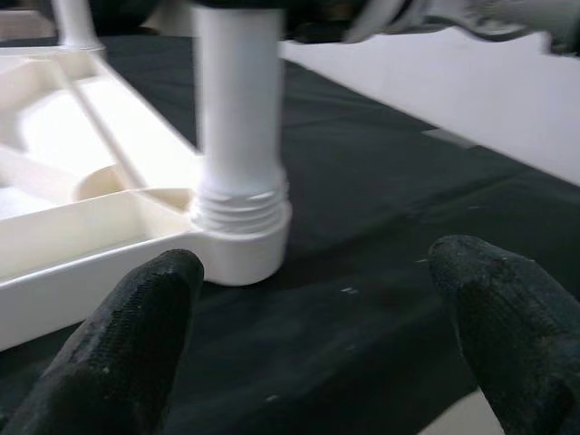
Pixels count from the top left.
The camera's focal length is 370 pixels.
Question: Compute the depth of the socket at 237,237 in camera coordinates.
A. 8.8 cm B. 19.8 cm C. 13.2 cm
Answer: B. 19.8 cm

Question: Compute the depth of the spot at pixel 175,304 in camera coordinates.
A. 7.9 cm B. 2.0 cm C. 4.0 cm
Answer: A. 7.9 cm

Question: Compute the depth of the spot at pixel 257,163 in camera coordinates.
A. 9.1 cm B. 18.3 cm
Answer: B. 18.3 cm

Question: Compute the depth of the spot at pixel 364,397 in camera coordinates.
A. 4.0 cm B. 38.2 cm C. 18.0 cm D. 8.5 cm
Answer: C. 18.0 cm

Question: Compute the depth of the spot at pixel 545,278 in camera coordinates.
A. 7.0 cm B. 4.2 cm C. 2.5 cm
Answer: A. 7.0 cm

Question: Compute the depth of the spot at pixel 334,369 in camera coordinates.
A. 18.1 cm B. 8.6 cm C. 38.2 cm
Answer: A. 18.1 cm

